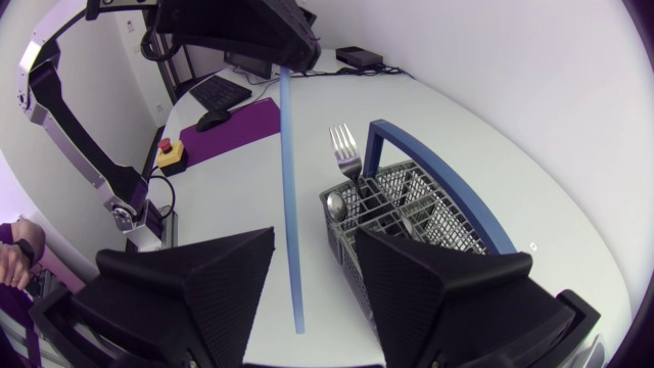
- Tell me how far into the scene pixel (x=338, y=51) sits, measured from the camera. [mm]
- 1016 mm
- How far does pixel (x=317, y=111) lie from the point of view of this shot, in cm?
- 68.2 cm
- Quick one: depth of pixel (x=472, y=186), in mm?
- 410 mm
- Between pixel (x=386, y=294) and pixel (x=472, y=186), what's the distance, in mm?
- 445 mm
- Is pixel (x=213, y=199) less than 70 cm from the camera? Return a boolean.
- true
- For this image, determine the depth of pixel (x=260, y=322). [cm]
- 27.7 cm
